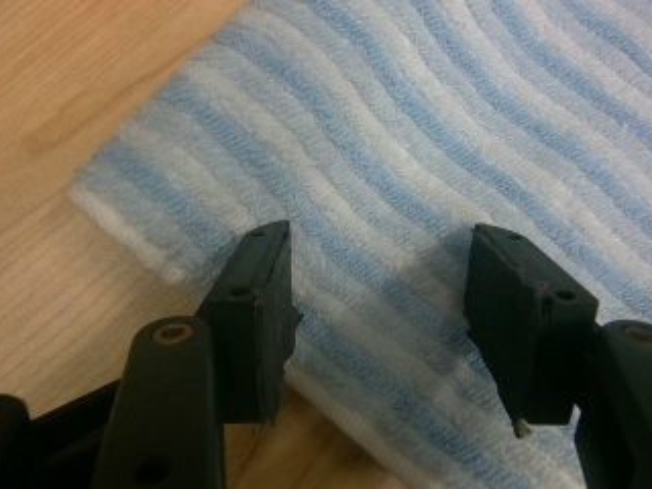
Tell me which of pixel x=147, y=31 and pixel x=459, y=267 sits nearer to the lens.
pixel x=459, y=267

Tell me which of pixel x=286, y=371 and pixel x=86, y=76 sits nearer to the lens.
pixel x=286, y=371

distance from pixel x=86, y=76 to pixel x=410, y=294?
4.1 inches

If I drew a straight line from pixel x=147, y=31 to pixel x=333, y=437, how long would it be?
4.8 inches

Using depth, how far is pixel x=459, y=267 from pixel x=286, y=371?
1.8 inches

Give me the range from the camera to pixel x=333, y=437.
4.5 inches

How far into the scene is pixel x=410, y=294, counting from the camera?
3.9 inches

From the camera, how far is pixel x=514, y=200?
4.3 inches

